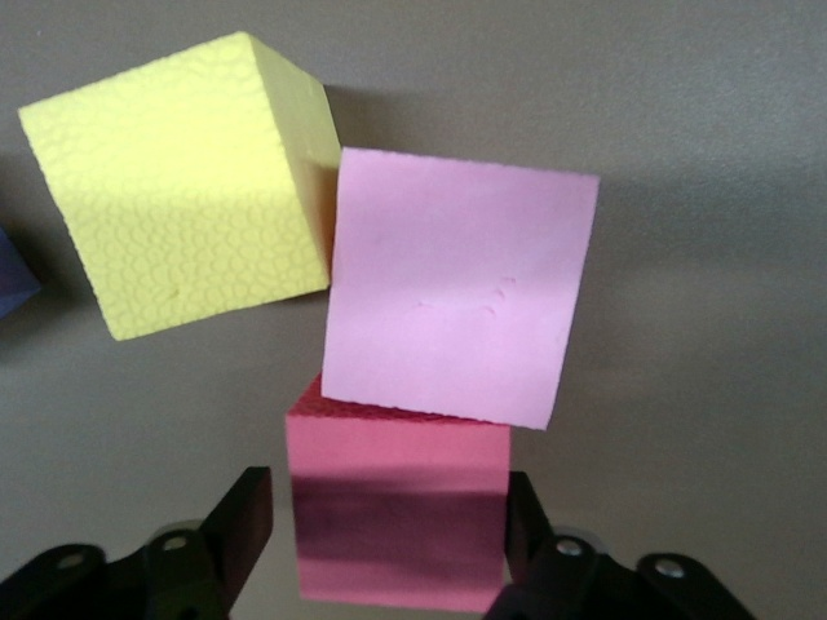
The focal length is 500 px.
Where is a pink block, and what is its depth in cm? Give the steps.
Location: (401, 491)
Edge pixels: (293, 488), (504, 502)
Size in the image = √((504 − 293)² + (502 − 488)²) = 211 px
Physical size ≈ 5.8 cm
Distance = focal length × physical size ÷ size in the image = 500 × 5.8 ÷ 211 = 13.7 cm
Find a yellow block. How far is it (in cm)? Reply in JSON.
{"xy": [190, 164], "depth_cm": 11.5}
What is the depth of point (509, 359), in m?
0.12
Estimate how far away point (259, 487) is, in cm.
14.5
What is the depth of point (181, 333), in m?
0.20
